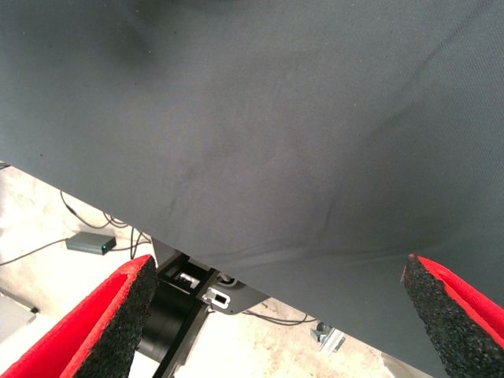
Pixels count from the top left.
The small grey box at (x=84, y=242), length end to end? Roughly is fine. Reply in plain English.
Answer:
It comes to about 22 cm.
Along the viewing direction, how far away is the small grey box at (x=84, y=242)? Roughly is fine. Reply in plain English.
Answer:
Somewhere near 143 cm.
